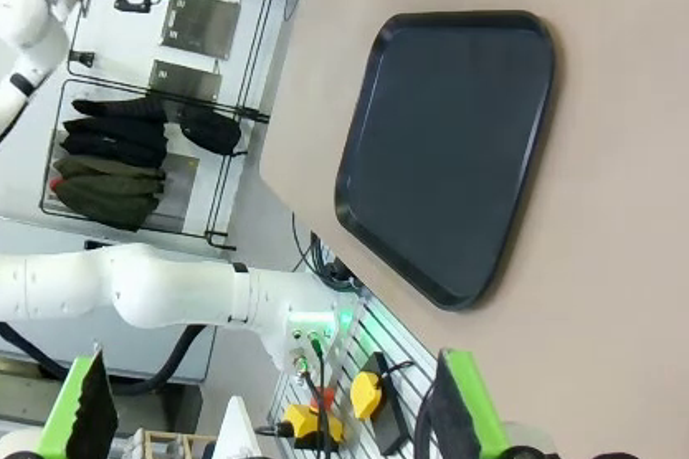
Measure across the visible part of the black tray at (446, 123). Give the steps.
Real size ≈ 26.5 cm
Edge pixels: (405, 277), (477, 12)
Apparent size = sqrt((477 - 405)^2 + (277 - 12)^2) = 275 px
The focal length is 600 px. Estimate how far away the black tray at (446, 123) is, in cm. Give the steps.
Distance from the camera = focal length * real size / apparent size = 600 * 26.5 / 275 = 57.8 cm
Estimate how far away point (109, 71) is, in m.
4.23
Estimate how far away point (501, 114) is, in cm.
48.2
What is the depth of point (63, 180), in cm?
406.2
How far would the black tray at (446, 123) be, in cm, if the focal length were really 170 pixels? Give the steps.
Distance from the camera = focal length * real size / apparent size = 170 * 26.5 / 275 = 16.4 cm
